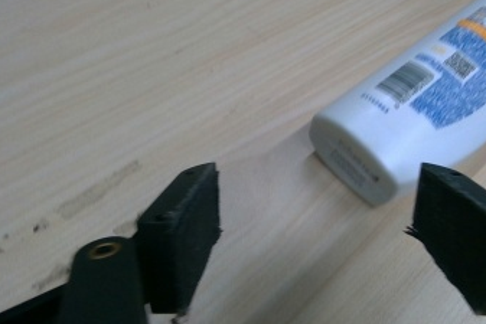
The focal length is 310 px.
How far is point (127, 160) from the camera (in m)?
0.15
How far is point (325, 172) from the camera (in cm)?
15.7
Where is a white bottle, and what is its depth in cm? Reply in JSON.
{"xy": [424, 111], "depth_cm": 13.3}
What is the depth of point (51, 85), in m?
0.17
